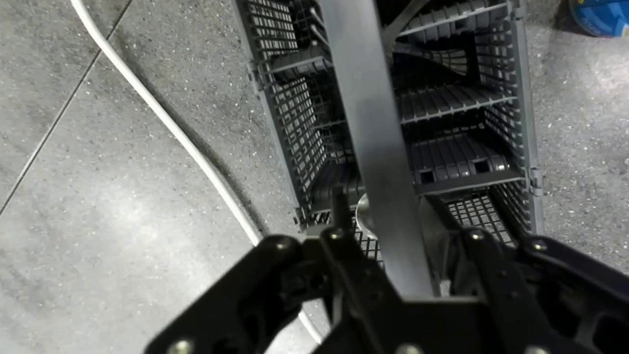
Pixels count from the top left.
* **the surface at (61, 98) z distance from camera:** 0.404 m
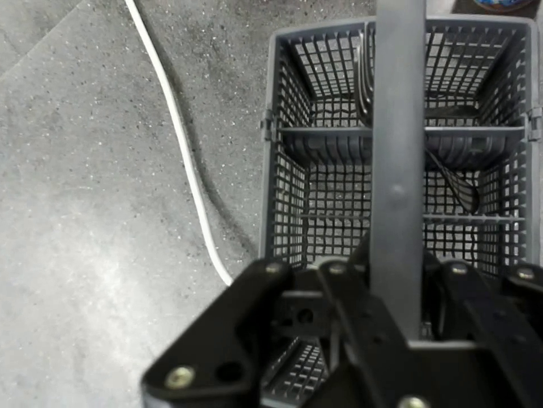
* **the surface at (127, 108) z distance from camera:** 0.544 m
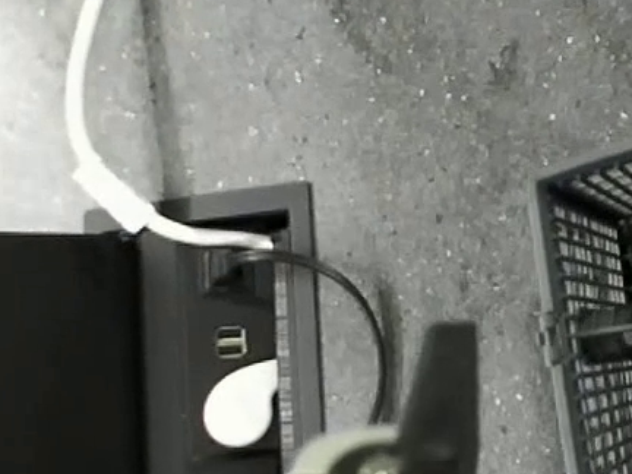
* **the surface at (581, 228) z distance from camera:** 0.432 m
